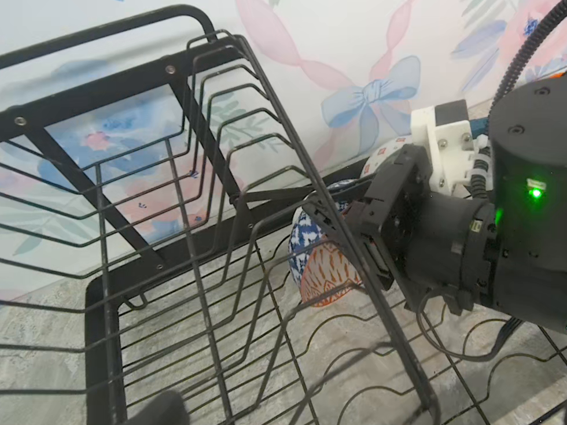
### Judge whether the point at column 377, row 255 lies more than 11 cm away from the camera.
yes

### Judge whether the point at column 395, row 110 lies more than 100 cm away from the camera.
no

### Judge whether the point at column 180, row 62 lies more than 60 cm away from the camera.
no

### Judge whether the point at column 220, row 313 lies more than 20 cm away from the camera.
yes

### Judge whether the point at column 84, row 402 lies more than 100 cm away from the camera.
no

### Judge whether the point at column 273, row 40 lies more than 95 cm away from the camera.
no

